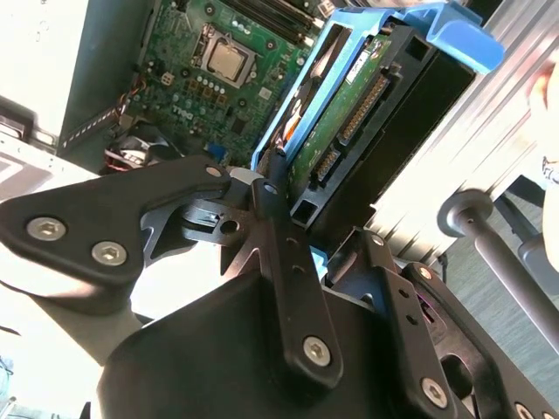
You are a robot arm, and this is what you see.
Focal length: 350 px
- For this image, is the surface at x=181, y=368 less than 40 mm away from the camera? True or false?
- False.
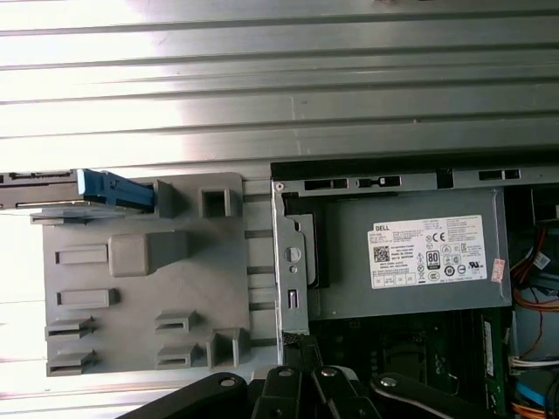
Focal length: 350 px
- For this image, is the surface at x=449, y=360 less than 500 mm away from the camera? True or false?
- True.
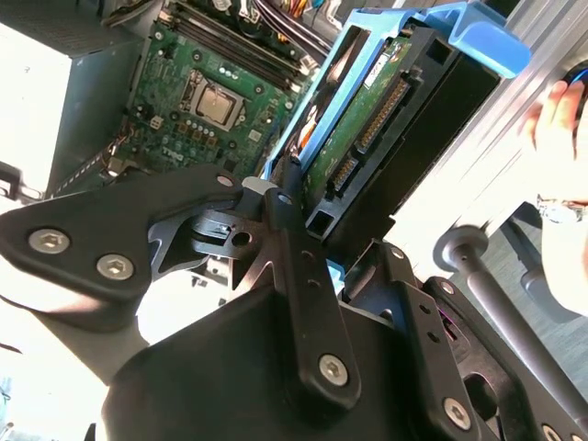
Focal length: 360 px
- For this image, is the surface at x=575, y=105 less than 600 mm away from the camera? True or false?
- True.
